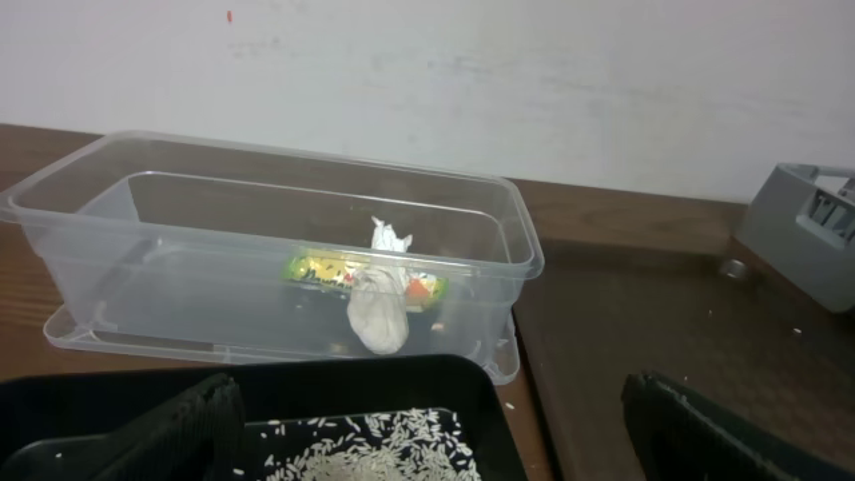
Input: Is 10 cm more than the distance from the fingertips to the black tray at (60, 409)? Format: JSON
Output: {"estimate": false}
